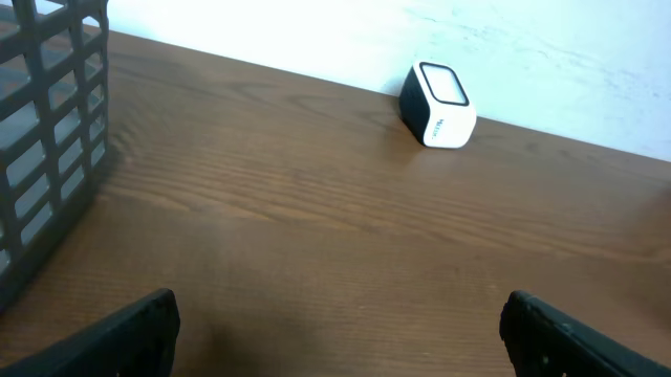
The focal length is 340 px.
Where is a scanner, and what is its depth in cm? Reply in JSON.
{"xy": [440, 105], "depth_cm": 47.1}
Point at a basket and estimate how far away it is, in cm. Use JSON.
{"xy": [52, 157], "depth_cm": 18.7}
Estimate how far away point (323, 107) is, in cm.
50.4
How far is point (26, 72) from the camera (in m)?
0.153
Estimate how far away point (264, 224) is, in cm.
30.4
